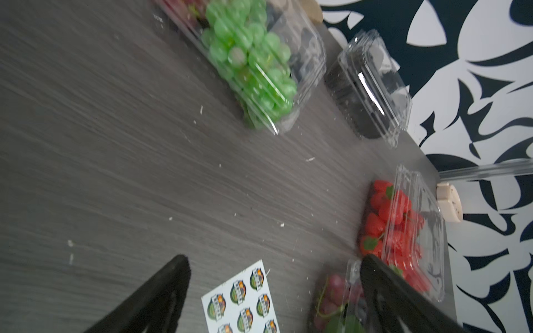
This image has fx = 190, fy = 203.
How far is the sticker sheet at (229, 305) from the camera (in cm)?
20.9
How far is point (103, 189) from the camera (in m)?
0.15
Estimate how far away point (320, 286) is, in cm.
26.9
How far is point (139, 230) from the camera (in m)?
0.16
